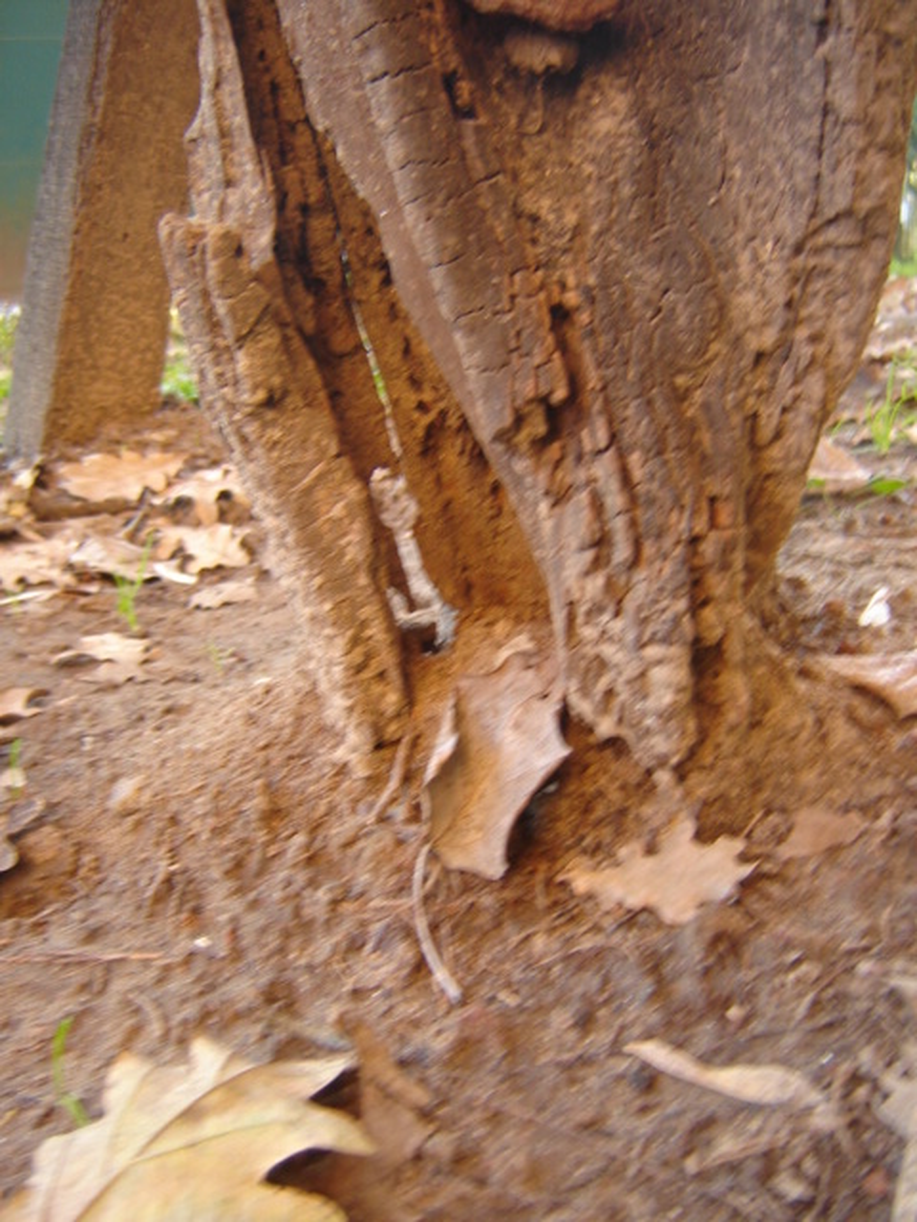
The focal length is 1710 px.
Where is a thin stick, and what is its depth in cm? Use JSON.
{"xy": [426, 936], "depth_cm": 70.9}
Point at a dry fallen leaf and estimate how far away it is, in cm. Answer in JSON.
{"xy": [491, 762], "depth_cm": 73.6}
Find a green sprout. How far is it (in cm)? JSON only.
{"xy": [62, 1079], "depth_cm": 68.6}
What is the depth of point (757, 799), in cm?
73.4
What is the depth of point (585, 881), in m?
0.717
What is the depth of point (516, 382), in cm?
67.6
